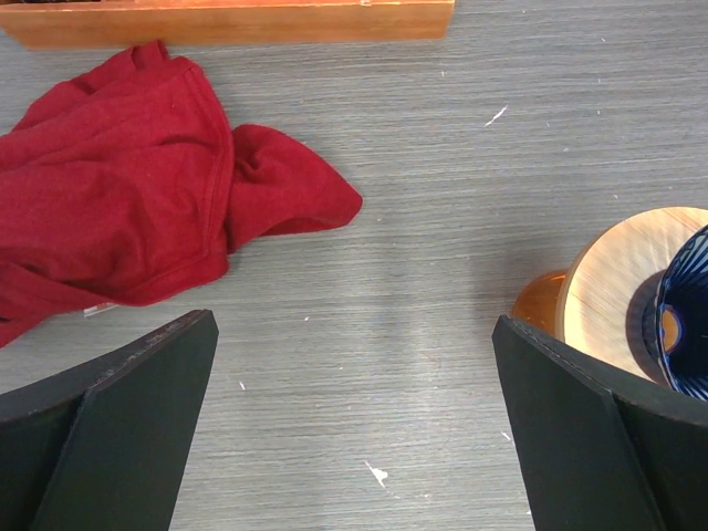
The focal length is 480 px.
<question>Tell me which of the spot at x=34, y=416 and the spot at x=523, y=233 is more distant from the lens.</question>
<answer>the spot at x=523, y=233</answer>
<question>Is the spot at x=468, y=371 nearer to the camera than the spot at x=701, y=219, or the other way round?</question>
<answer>the spot at x=701, y=219</answer>
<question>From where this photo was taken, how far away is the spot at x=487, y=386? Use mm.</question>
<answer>357 millimeters</answer>
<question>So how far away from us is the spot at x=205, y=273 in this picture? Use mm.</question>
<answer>350 millimeters</answer>
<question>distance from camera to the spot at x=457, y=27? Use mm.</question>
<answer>393 millimeters</answer>
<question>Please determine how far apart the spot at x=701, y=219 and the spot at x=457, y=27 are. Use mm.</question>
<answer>254 millimeters</answer>
